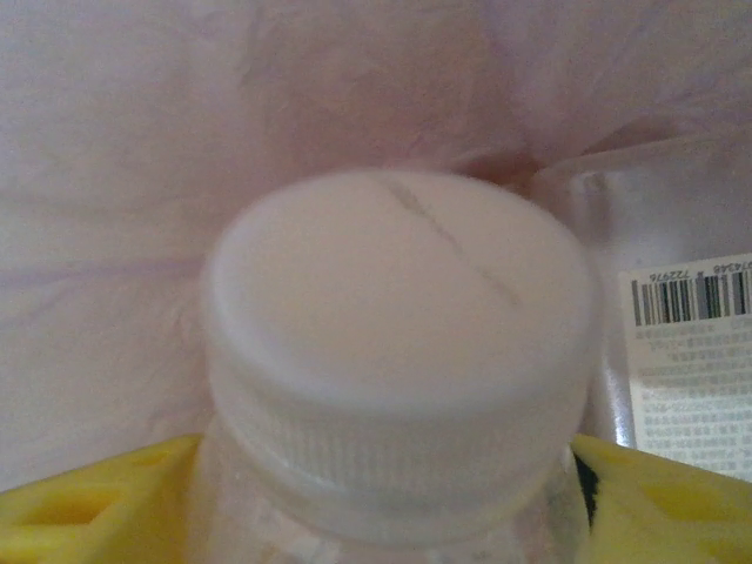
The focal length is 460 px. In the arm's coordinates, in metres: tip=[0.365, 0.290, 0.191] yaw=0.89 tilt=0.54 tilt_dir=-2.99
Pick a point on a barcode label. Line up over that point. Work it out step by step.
Barcode label: at (682, 353)
Going straight down, the gripper lands at: (377, 457)
Offset right in the picture ≈ 0.058 m
Offset up in the picture ≈ 0.017 m
Picture right, in the arm's axes = (cos(yaw), sin(yaw)) = (cos(0.89), sin(0.89)) = (0.629, 0.777)
Picture up, in the arm's axes = (-sin(yaw), cos(yaw)) = (-0.777, 0.629)
Move = offset right × picture right + offset up × picture up = 0.058 × (0.629, 0.777) + 0.017 × (-0.777, 0.629) = (0.023, 0.056) m
Goal = tip + move = (0.365, 0.290) + (0.023, 0.056) = (0.388, 0.346) m
Distance to move = √(0.023² + 0.056²) = 0.061 m
Lined up already (within 0.02 m)? 0.061 ≥ 0.02, so no
